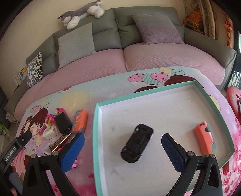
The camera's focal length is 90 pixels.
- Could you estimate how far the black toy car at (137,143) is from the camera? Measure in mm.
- 152 mm
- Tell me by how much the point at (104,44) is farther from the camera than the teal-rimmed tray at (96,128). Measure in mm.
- 540 mm
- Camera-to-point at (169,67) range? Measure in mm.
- 329 mm
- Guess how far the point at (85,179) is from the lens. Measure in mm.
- 142 mm
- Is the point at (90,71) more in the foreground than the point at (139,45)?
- yes
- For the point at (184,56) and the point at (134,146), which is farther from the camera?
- the point at (184,56)
